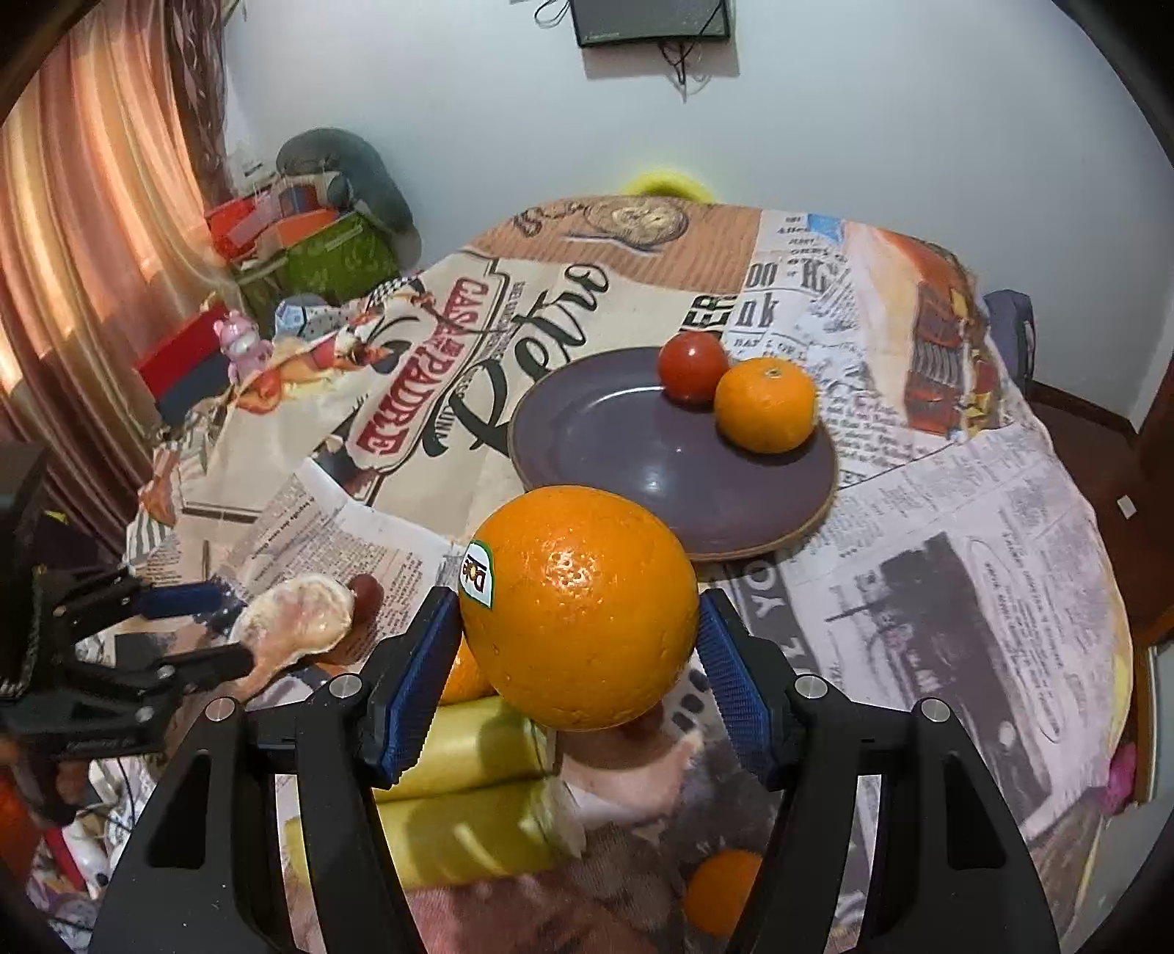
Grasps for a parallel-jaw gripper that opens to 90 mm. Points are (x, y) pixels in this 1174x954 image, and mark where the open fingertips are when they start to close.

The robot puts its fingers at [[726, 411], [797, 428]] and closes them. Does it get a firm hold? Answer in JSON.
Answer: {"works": false, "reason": "too_narrow"}

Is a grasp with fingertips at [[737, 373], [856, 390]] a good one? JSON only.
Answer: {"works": false, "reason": "misses"}

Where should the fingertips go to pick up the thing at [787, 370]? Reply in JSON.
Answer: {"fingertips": [[696, 399], [826, 440]]}

